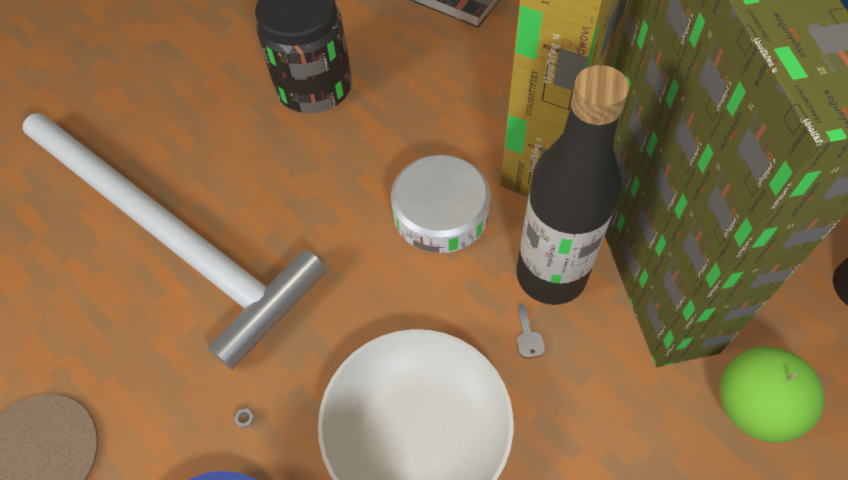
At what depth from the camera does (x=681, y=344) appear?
20.54 inches

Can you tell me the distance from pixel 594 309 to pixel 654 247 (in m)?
0.092

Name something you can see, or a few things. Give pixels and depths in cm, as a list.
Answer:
- key [528,337]: 57.3 cm
- hammer [189,246]: 60.0 cm

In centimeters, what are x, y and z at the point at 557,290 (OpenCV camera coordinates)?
(10.6, 4.0, 56.7)

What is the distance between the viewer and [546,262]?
1.752ft

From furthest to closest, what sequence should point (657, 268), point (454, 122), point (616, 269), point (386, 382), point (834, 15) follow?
point (454, 122), point (616, 269), point (386, 382), point (657, 268), point (834, 15)

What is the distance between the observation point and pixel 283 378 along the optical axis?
1.856 ft

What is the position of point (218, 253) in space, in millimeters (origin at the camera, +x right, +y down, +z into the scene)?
(-172, 11, 599)

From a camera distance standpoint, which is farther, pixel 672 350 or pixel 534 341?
pixel 534 341

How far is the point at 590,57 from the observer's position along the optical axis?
1.589 feet

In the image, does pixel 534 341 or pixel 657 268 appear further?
pixel 534 341

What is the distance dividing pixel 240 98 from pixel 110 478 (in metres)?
0.370

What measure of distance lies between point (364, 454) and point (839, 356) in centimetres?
37.7

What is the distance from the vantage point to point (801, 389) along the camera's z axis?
0.486 m

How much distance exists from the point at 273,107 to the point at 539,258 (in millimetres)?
325

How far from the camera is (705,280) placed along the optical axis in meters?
0.446

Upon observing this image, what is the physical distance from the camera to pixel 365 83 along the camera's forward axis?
718 millimetres

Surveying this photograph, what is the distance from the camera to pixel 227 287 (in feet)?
1.916
